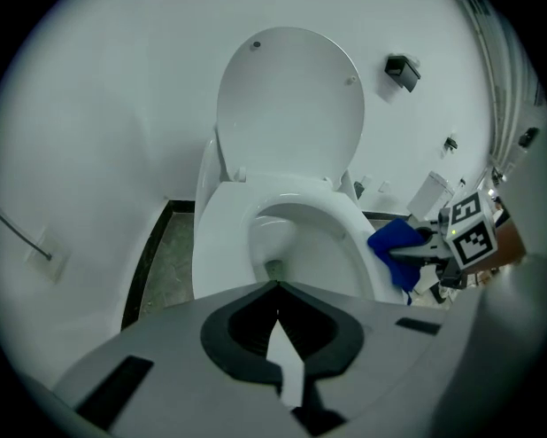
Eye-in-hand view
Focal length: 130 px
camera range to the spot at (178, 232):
0.628 meters
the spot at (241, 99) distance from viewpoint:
0.218 meters
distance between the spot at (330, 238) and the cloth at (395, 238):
0.170 meters
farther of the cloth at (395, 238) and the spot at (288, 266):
The spot at (288, 266)
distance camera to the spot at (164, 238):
0.580 meters
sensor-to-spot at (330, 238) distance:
0.350 meters
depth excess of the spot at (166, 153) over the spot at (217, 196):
0.251 meters
